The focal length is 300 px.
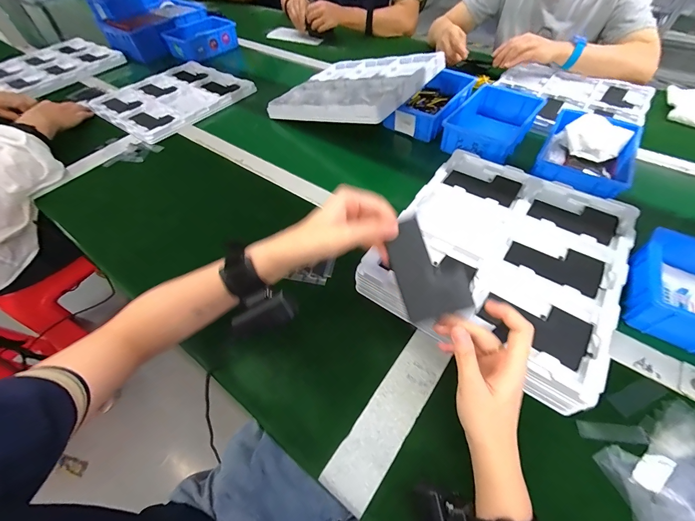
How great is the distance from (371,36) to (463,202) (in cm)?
89.0

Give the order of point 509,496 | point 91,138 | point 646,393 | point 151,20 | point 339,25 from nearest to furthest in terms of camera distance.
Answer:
1. point 509,496
2. point 646,393
3. point 91,138
4. point 339,25
5. point 151,20

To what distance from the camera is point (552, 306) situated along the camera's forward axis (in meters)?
0.348

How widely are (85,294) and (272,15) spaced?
4.610ft

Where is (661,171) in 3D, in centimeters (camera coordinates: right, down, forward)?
(58.5, -16.6, 55.8)

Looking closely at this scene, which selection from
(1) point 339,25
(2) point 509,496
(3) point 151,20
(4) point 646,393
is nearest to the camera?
(2) point 509,496

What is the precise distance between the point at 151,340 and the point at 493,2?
4.010 feet

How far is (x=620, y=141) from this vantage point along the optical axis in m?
0.516

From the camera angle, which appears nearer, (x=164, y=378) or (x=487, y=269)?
(x=487, y=269)

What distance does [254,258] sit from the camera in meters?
0.300

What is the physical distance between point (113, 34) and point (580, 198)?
60.75 inches

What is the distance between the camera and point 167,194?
2.243ft

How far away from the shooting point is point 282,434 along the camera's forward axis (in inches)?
13.53

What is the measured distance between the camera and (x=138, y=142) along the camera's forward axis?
2.295ft

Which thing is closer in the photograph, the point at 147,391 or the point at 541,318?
the point at 541,318

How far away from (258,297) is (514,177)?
43.7cm

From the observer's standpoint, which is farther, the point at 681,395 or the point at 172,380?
the point at 172,380

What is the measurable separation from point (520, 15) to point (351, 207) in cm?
101.6

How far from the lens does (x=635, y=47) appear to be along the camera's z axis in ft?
2.253

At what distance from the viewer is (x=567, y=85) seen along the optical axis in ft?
2.380

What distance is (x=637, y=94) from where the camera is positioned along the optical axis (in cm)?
67.6

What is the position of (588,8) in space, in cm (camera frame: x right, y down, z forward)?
(62.5, -65.3, 77.7)

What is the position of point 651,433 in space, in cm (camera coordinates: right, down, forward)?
(31.2, 17.8, 30.7)
